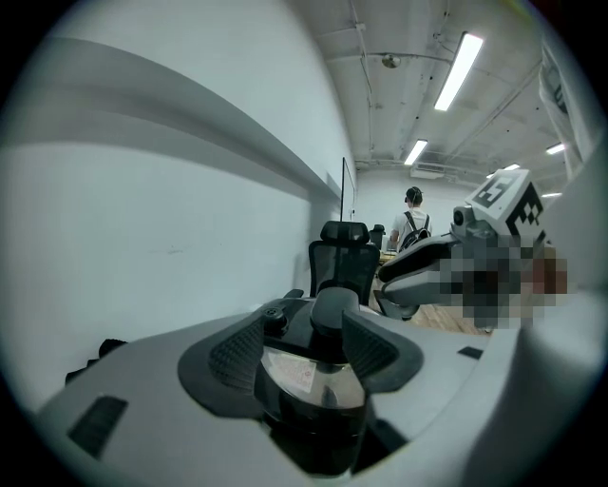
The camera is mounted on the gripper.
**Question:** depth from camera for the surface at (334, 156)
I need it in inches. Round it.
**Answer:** That's 57 in.

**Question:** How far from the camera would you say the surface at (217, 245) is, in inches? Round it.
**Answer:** About 19 in.

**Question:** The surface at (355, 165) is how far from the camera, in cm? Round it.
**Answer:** Maybe 425 cm.

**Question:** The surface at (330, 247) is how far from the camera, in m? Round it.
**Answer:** The camera is 1.01 m from the surface at (330, 247).

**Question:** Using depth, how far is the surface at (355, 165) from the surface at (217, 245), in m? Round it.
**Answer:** They're about 4.97 m apart.

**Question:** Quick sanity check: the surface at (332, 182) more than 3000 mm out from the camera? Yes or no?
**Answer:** no

